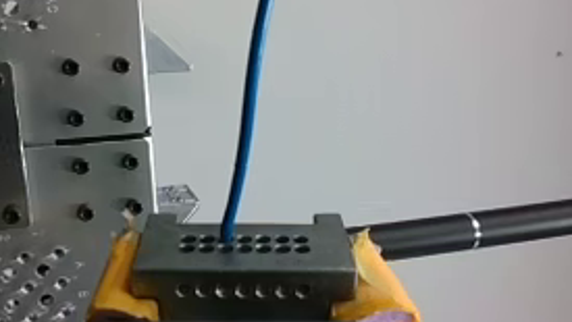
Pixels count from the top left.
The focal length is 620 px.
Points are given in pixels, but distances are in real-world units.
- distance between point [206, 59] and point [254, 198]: 0.106 meters
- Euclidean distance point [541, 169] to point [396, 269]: 0.145 meters
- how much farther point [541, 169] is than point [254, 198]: 0.076 meters
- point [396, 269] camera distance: 0.503 meters
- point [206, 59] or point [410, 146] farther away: point [410, 146]
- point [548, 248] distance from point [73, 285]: 0.387 meters
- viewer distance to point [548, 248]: 0.546 meters
